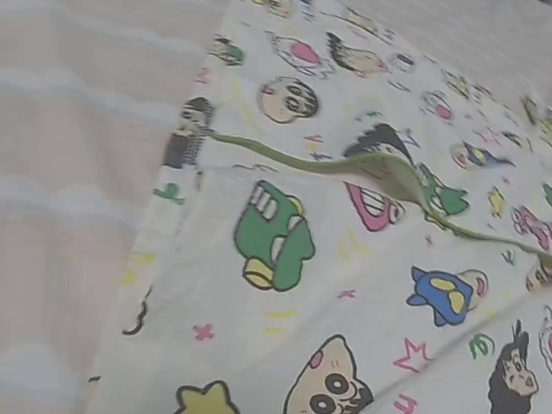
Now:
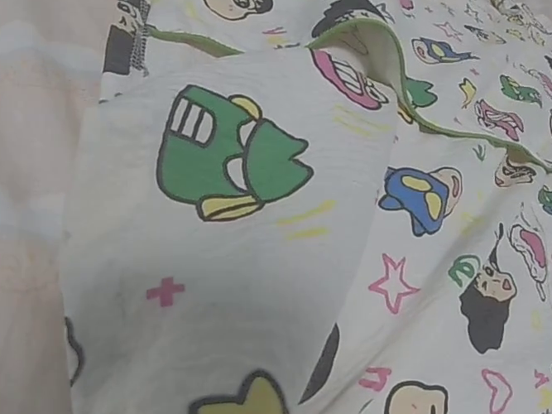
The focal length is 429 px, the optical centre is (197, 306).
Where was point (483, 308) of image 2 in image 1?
moved
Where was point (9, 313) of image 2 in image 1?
out of view
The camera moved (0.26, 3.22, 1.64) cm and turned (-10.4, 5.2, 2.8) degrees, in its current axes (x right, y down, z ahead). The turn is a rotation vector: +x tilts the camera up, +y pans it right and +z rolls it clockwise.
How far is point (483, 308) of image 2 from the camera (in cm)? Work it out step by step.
Match in image 1: it moved, so can't triangulate
Depth by eye ~ 17.1 cm
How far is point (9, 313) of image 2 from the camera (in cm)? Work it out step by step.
Match in image 1: out of view, so can't triangulate
Depth by eye ~ 11.7 cm
